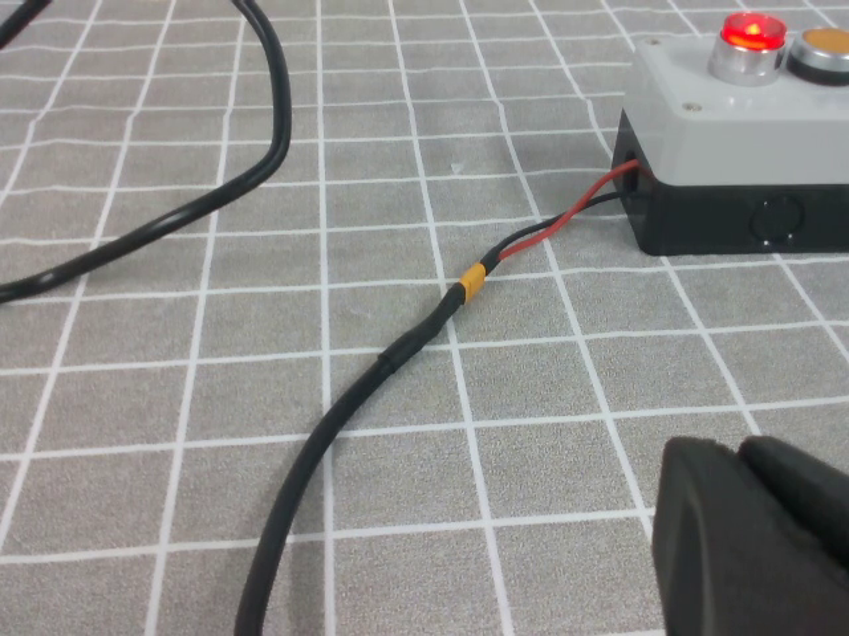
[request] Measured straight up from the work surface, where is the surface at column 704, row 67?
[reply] 6.6cm
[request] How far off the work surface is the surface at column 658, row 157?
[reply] 4.3cm
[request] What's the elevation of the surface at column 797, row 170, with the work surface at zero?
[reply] 4.2cm
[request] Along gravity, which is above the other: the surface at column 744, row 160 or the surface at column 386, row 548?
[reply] The surface at column 744, row 160
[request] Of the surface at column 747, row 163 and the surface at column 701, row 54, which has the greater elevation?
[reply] The surface at column 701, row 54
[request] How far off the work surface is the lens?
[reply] 21.0cm
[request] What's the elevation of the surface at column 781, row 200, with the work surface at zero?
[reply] 2.8cm
